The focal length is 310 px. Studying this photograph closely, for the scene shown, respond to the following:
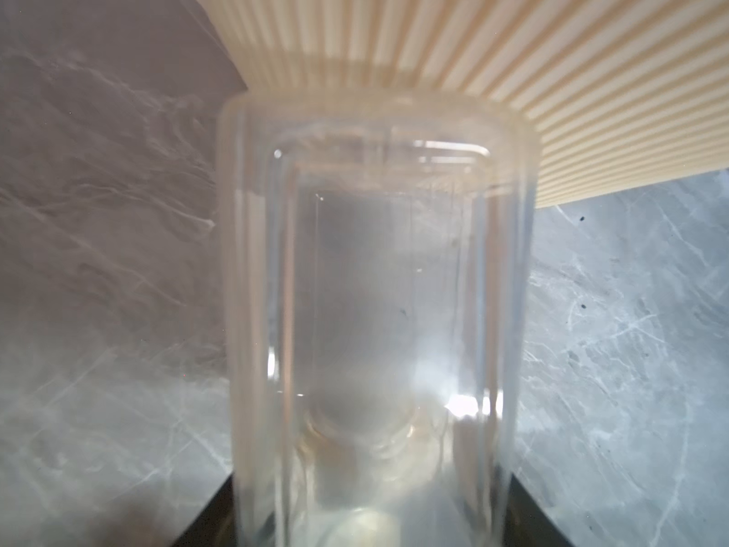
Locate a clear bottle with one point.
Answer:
(372, 293)

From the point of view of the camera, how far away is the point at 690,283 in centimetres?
17.3

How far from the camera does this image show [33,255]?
13.4 centimetres

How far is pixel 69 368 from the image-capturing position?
0.444 ft

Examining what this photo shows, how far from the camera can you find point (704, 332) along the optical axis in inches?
6.85

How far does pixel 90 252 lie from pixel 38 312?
0.102 ft

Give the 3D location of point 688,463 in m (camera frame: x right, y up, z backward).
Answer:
(0.186, -0.102, -0.172)

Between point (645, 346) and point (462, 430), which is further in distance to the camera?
point (645, 346)

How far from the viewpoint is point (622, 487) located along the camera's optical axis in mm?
167

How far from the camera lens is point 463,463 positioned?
12.3 cm

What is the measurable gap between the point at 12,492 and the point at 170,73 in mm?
181

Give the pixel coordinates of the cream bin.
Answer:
(561, 71)

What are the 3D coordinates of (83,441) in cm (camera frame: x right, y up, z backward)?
(-12.1, -6.7, -13.6)

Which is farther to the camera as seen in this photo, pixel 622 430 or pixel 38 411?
pixel 622 430

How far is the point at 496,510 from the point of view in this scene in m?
0.072

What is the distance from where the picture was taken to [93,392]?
13.6cm

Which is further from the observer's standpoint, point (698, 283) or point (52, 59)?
point (698, 283)

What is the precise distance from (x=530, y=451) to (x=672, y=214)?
0.495ft

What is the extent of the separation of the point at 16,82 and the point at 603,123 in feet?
0.715
